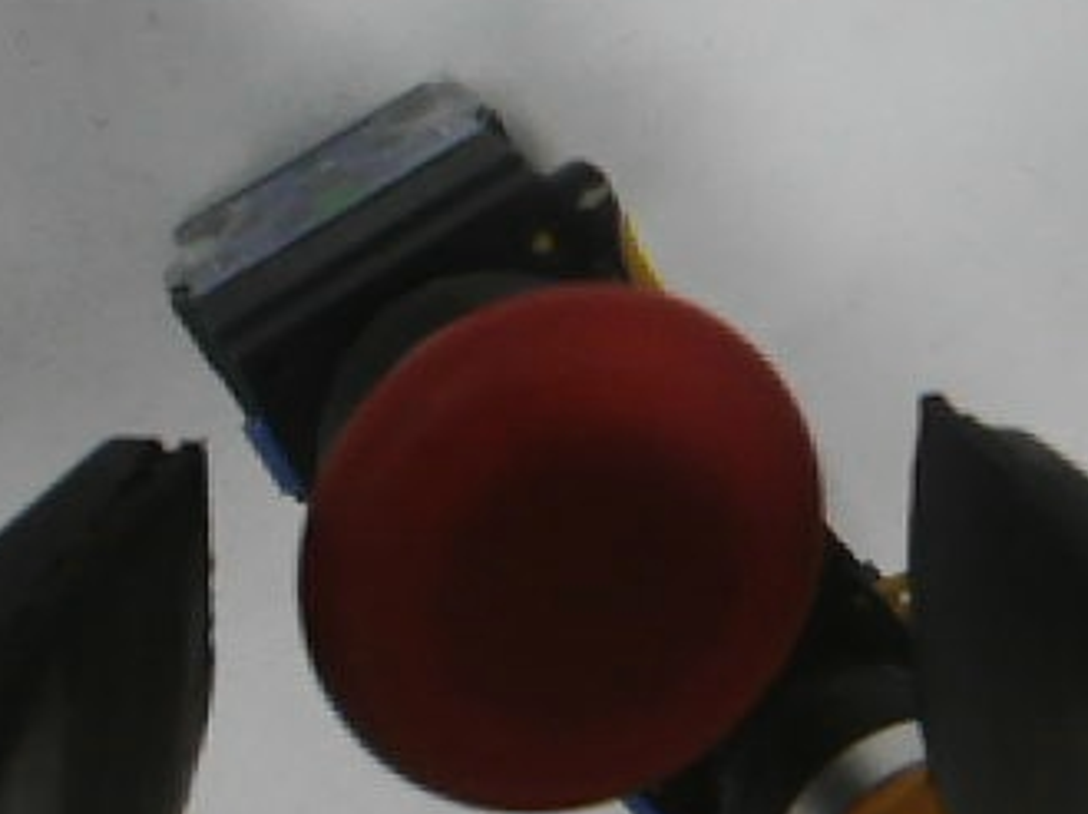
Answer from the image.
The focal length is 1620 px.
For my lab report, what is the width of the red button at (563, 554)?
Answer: Roughly 3.8 centimeters
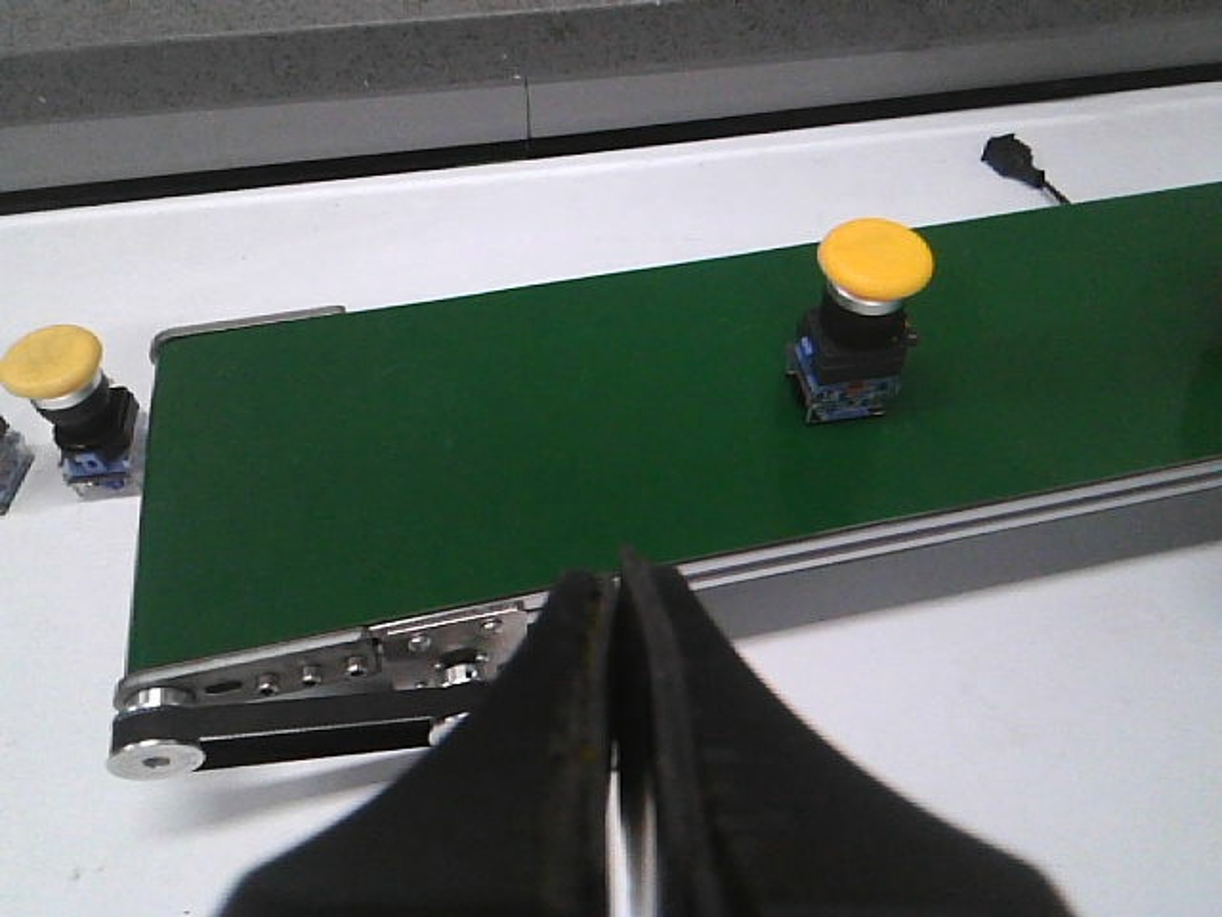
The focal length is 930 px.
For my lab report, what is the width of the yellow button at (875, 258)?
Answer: Roughly 3.7 centimeters
